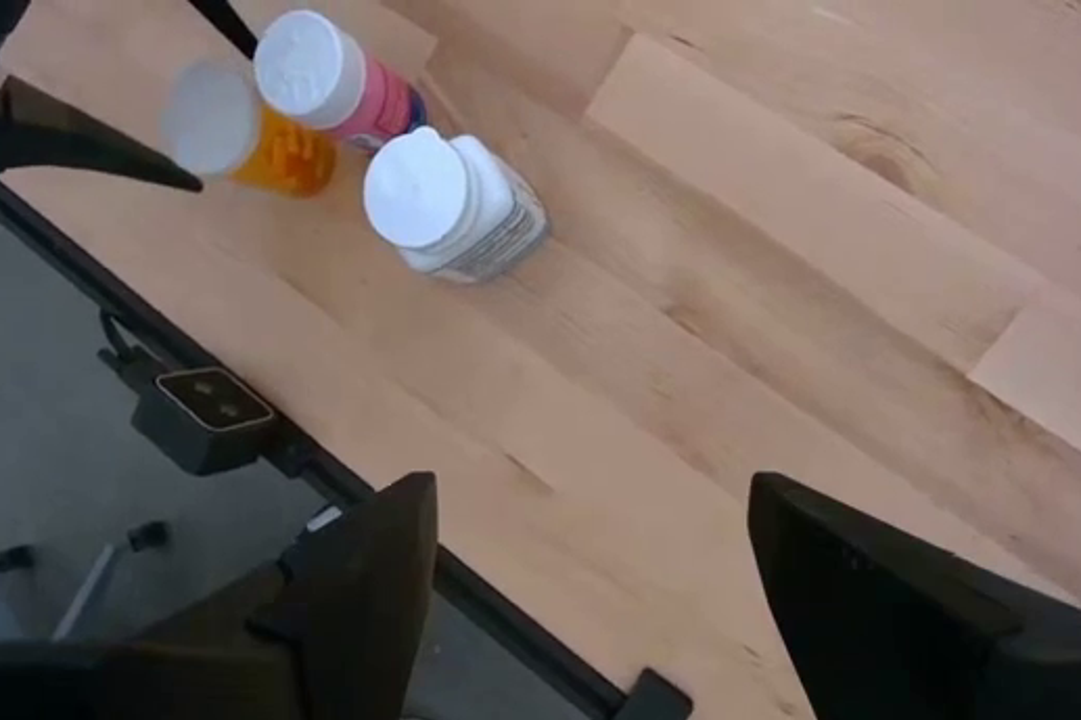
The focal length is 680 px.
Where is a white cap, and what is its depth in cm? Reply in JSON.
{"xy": [419, 191], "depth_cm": 23.1}
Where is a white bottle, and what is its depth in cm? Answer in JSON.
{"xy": [454, 210], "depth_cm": 22.9}
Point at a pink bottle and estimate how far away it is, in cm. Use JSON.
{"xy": [329, 86], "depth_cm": 24.7}
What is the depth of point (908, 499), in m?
0.273
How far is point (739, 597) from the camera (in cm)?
29.3
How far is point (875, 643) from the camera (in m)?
0.075
